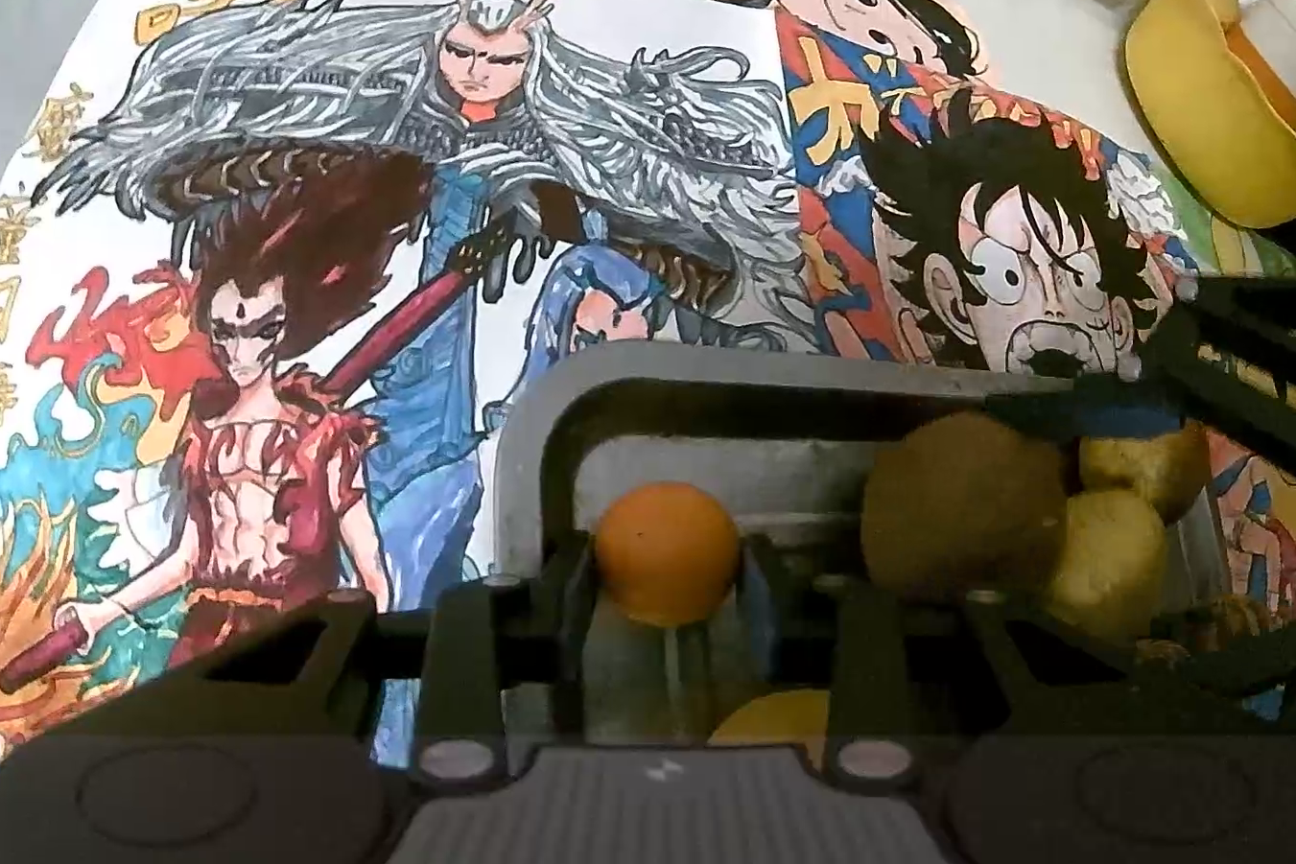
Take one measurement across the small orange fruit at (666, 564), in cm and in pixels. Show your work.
True size ~ 3.3 cm
Opposite edges: (666, 482), (666, 627)
Size in pixels = 627 - 482 = 145 px
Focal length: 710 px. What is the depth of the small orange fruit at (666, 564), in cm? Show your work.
Depth = focal length * true size / size in pixels = 710 * 3.3 / 145 = 16.2 cm
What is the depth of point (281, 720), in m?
0.06
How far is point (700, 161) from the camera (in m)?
0.23
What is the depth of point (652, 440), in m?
0.19
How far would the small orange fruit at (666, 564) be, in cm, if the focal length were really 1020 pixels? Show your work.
Depth = focal length * true size / size in pixels = 1020 * 3.3 / 145 = 23.2 cm
